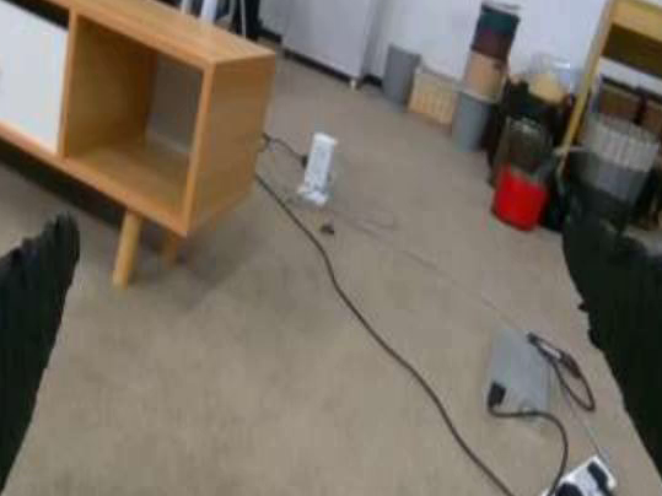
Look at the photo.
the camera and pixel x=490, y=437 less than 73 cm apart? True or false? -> false
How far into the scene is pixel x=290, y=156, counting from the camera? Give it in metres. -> Maybe 2.241 m.
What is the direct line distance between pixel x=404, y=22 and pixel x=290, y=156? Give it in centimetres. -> About 209.0 cm apart.
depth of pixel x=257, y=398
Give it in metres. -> I'd say 1.057 m.
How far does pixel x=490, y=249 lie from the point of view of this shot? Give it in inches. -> It's about 85.3 in away.
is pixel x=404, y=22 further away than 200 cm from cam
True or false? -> true
